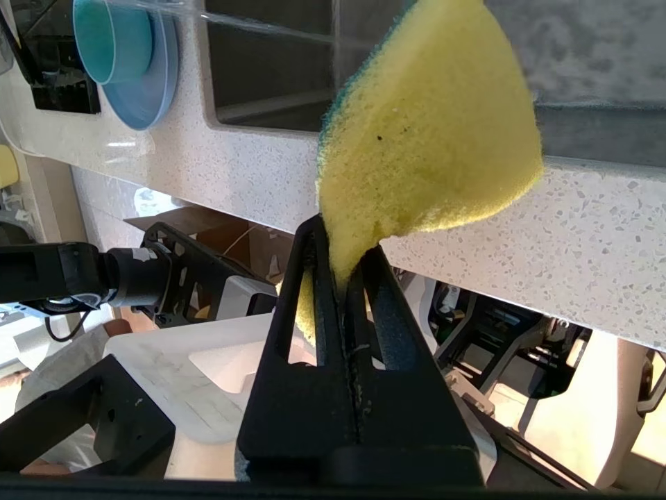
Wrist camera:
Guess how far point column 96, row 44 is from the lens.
Around 60 cm
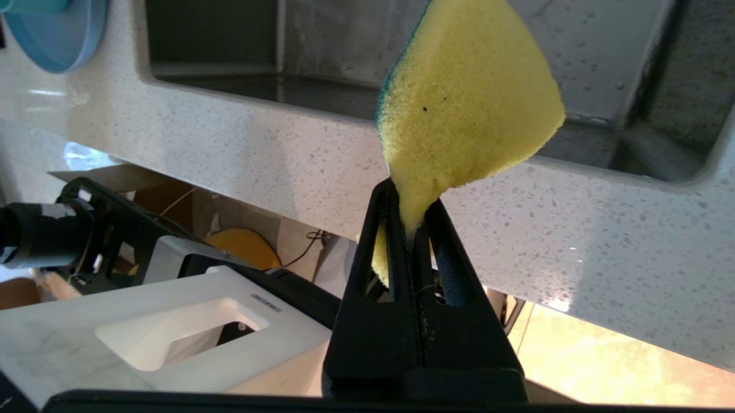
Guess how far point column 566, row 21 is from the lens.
Around 40 cm
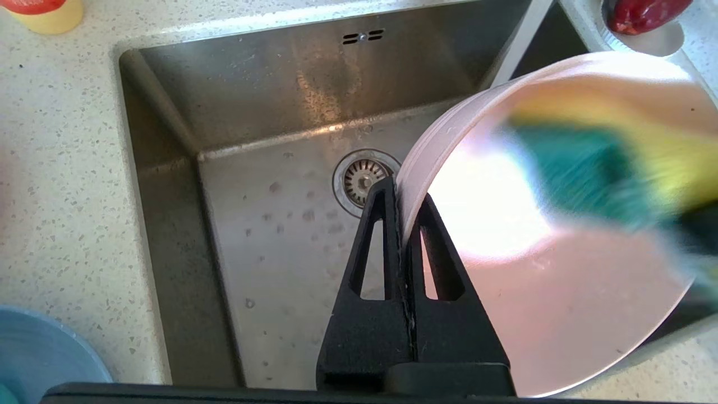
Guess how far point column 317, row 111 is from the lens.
Around 51 cm
